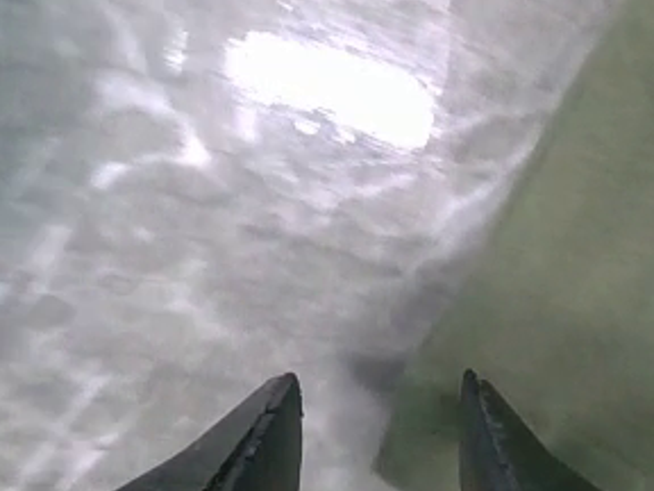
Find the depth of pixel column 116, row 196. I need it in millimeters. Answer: 170 millimeters
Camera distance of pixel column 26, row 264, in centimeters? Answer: 18.3 centimeters
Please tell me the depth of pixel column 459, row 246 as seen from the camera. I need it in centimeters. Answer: 15.1 centimeters
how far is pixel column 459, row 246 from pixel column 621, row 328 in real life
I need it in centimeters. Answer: 3.0 centimeters
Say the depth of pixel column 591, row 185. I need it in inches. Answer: 5.5 inches
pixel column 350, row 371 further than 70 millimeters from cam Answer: yes
